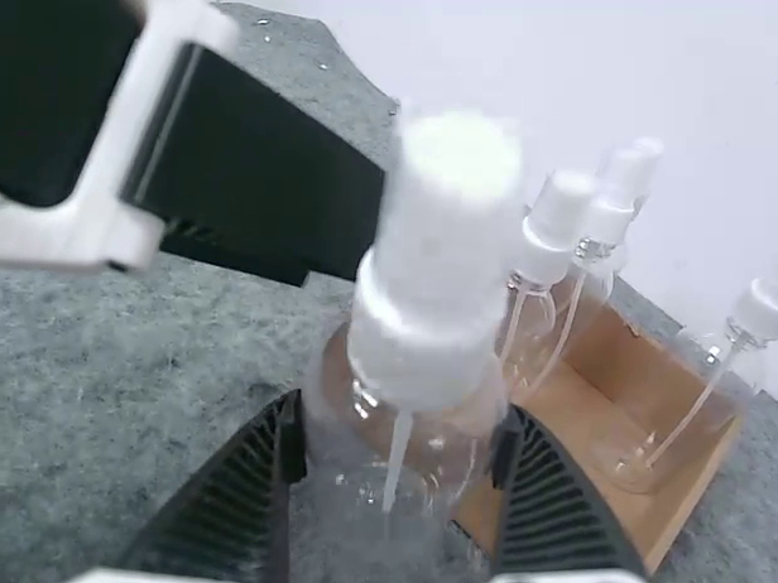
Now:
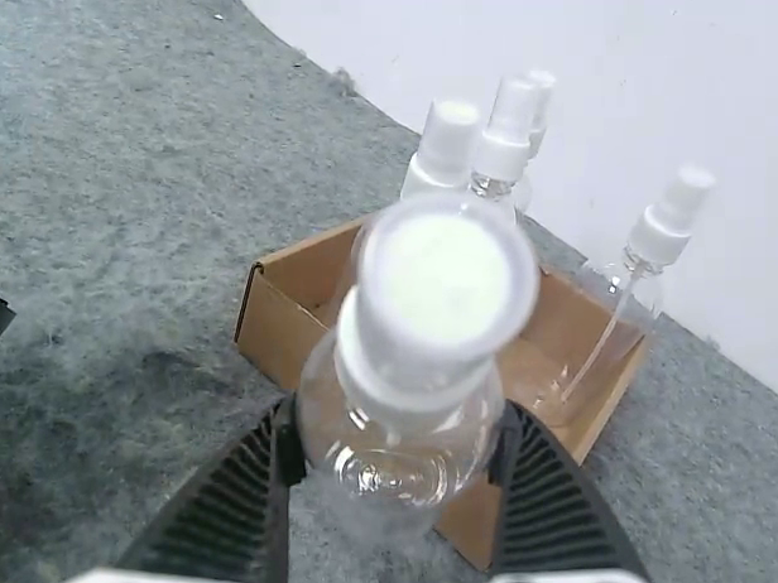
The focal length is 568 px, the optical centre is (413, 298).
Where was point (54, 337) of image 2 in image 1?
[173, 360]
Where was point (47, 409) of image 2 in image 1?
[164, 428]
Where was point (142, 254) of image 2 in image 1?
[249, 287]
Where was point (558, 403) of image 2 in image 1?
[643, 469]
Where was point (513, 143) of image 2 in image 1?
[617, 208]
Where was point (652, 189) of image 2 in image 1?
[747, 255]
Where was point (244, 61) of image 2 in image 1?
[345, 109]
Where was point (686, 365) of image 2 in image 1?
out of view
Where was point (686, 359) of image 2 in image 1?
out of view
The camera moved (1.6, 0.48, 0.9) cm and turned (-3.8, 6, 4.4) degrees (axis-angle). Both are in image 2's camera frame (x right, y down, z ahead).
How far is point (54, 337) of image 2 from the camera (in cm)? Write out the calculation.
Match in image 1: (173, 360)
Lens distortion: small
Corrected for the turn = (173, 360) rotated by (3.8, -6, -4.4) degrees = (106, 346)
Shift in x = 106 - 54 = 52 px
Pixels from centre = 106 - 413 = -307 px
Depth = (focal length * move right - pixels from centre * move ahead) / shift = (568 * 1.6 - (-307) * 0.9) / 52 = (908.8 - (-276.3)) / 52 = 1185.1 / 52 = 22.8 cm
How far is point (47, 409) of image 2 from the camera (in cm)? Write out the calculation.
Match in image 1: (164, 428)
Lens distortion: small
Corrected for the turn = (164, 428) rotated by (3.8, -6, -4.4) degrees = (104, 416)
Shift in x = 104 - 47 = 57 px
Pixels from centre = 104 - 413 = -309 px
Depth = (focal length * move right - pixels from centre * move ahead) / shift = (568 * 1.6 - (-309) * 0.9) / 57 = (908.8 - (-278.1)) / 57 = 1186.9 / 57 = 20.8 cm
